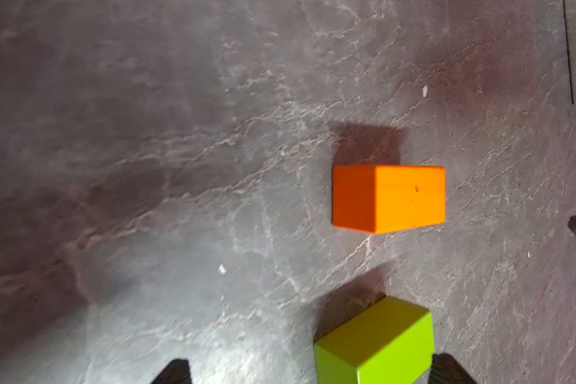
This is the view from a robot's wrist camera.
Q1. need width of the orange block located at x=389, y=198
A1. 30 mm.

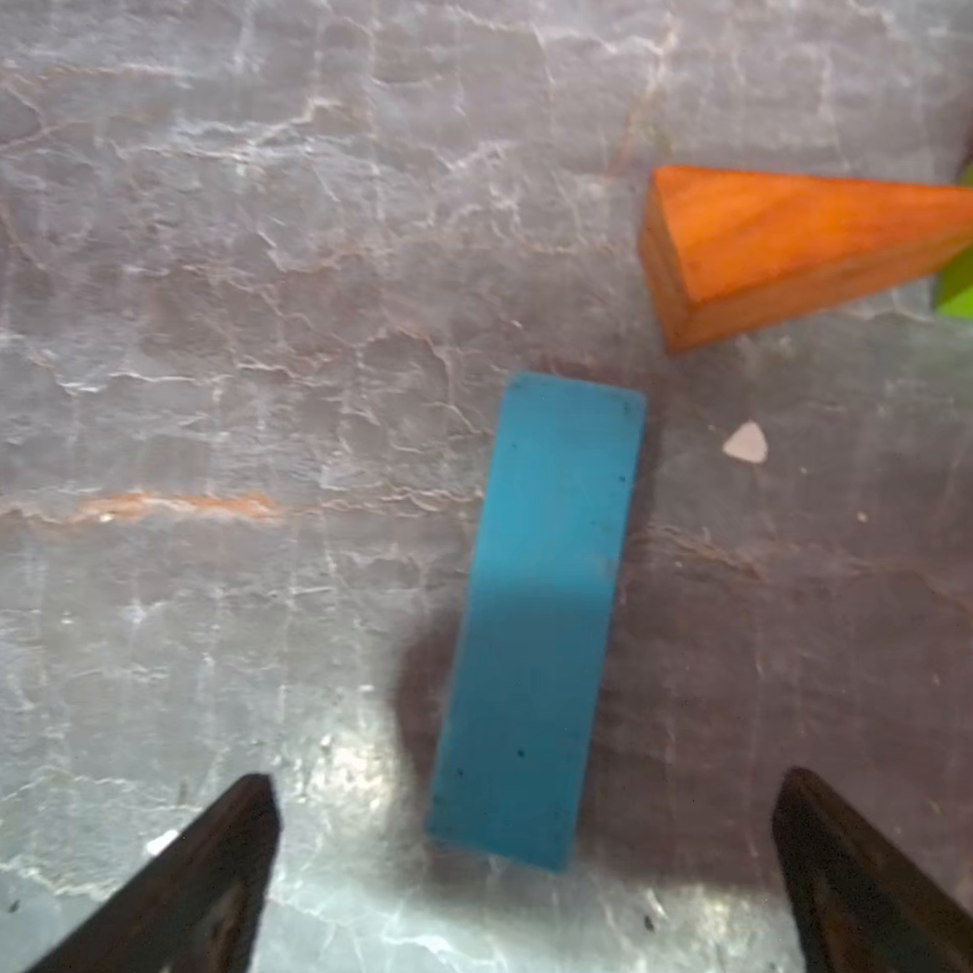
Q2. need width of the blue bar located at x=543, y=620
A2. 29 mm.

